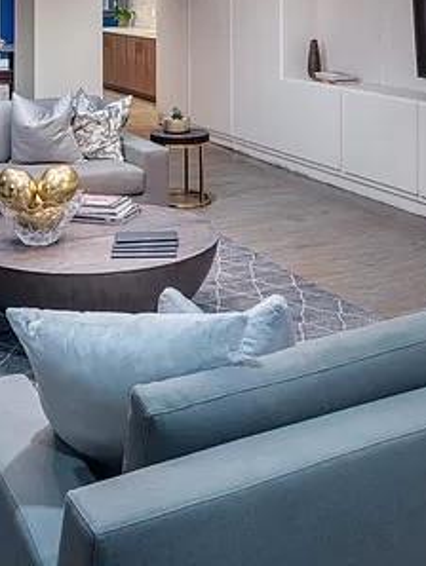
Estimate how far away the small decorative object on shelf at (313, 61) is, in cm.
857.0
